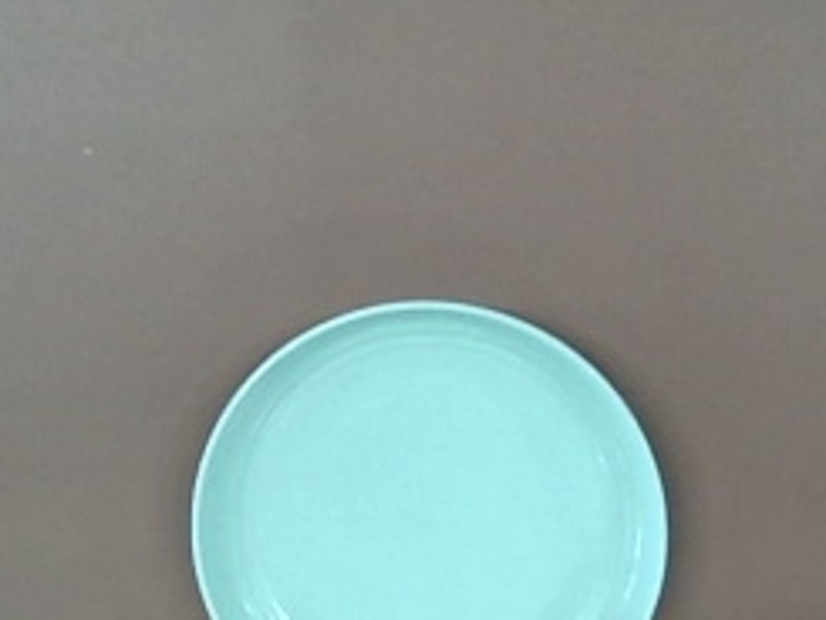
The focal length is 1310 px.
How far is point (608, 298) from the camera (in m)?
0.548
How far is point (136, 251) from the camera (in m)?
0.556
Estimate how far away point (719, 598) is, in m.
0.568
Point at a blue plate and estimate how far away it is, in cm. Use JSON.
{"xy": [429, 503], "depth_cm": 56.2}
